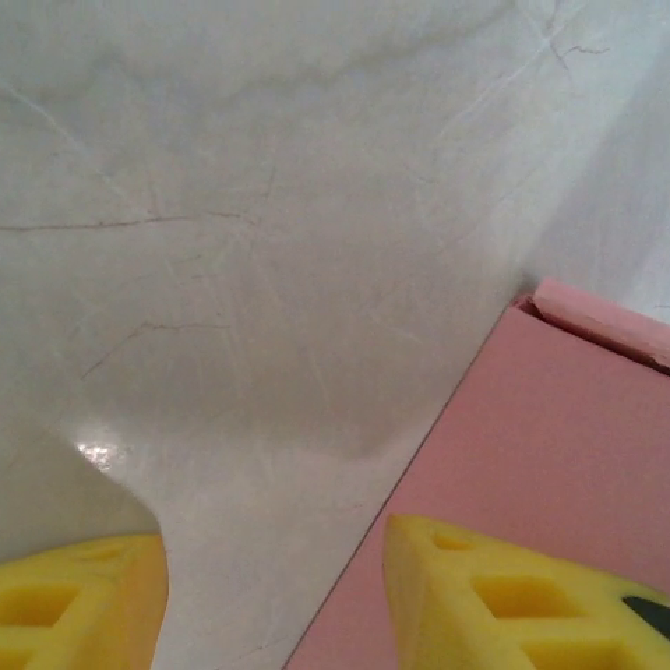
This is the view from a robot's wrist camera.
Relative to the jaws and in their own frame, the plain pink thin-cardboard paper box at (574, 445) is 5.3cm to the right, 1.4cm up and 0.8cm forward.
